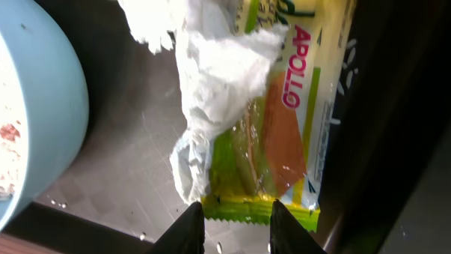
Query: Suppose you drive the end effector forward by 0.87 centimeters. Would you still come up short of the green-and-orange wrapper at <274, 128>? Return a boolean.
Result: True
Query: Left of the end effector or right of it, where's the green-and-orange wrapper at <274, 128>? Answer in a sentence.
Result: Horizontally, the green-and-orange wrapper at <274, 128> is offset from the gripper to the right.
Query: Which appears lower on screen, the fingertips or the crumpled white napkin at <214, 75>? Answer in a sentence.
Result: In the photo, the fingertips appear lower than the crumpled white napkin at <214, 75>.
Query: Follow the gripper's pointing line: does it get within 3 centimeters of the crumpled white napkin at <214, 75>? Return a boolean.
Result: False
